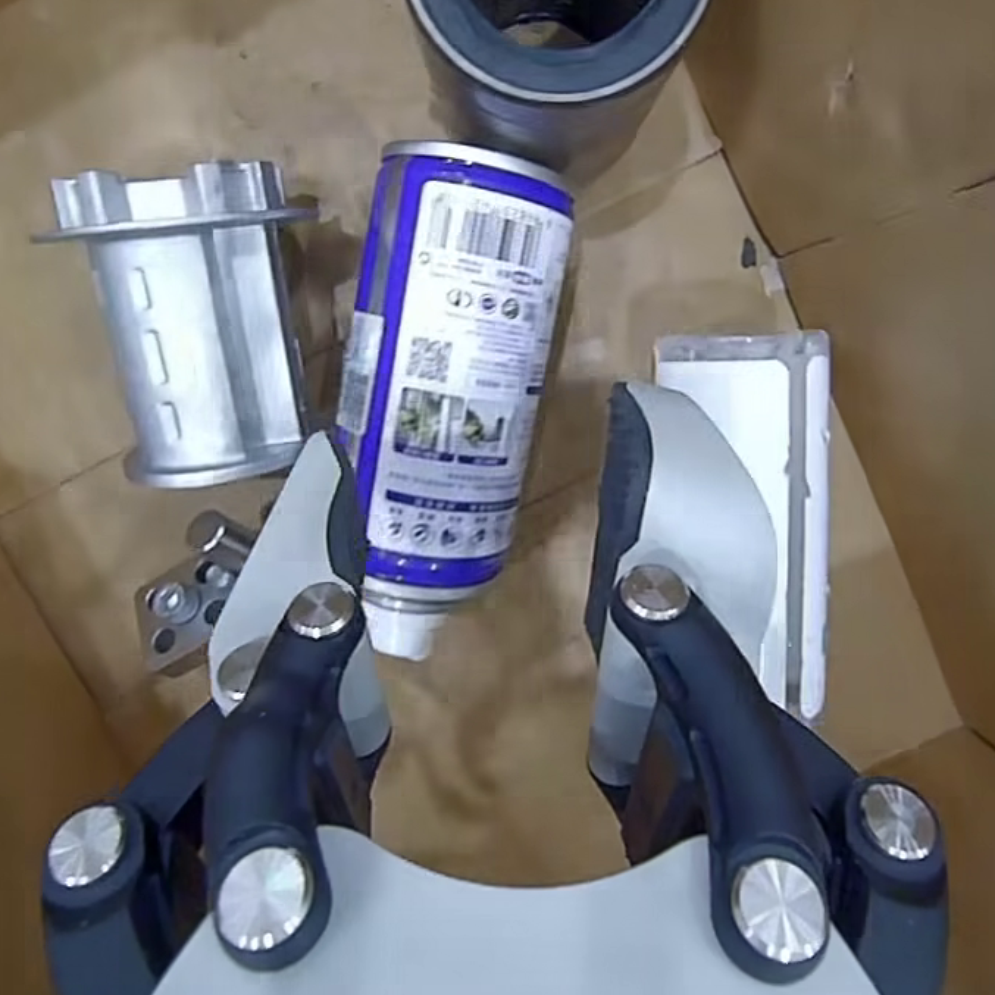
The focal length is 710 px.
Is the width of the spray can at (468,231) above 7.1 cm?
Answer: no
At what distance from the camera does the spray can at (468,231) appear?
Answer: around 13.7 cm
